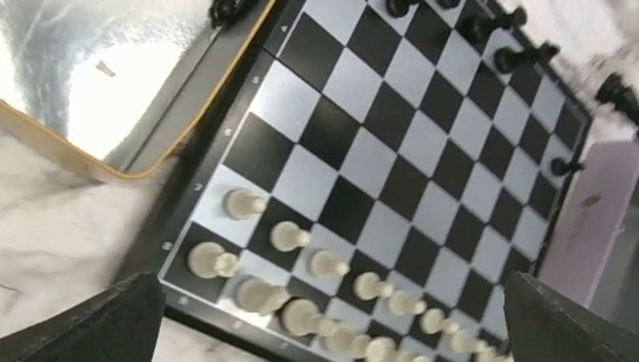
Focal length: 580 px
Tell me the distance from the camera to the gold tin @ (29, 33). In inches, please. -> 10.3
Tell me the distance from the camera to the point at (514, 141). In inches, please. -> 16.3
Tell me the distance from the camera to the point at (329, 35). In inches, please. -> 12.9
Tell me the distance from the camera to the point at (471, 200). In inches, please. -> 15.3
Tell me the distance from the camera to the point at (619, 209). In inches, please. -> 17.2
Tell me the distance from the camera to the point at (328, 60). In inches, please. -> 12.9
